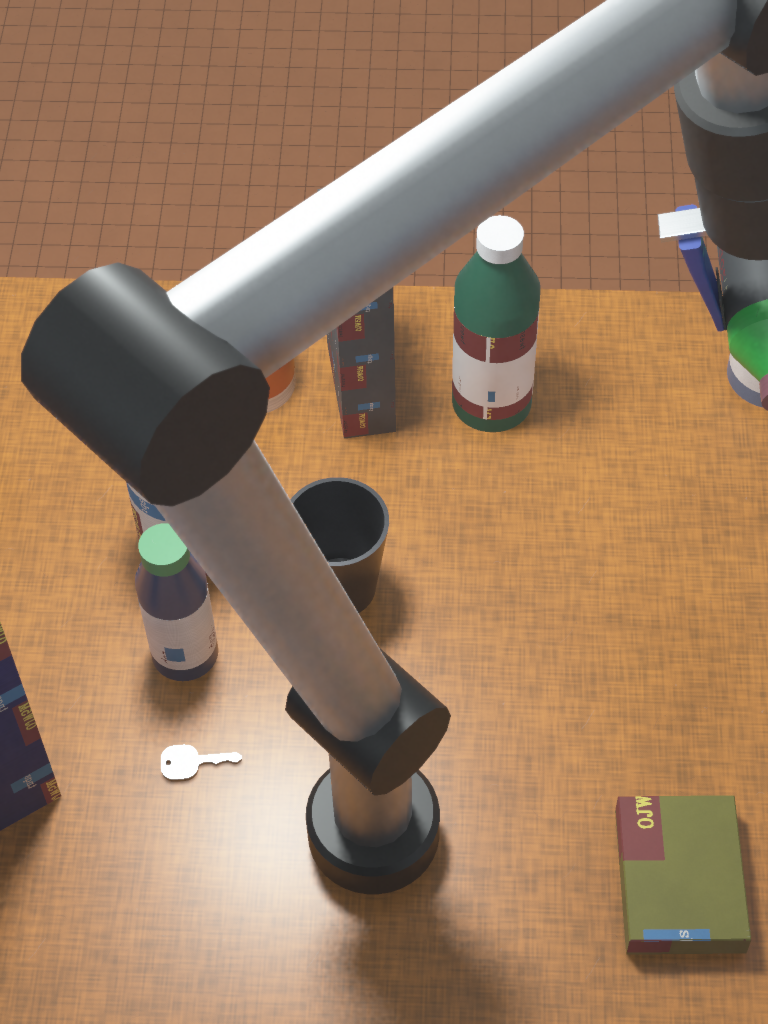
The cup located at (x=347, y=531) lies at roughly 1.29 meters from the camera.
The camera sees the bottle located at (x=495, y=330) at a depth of 1.28 meters.
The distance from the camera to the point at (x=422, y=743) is 1.06 meters.
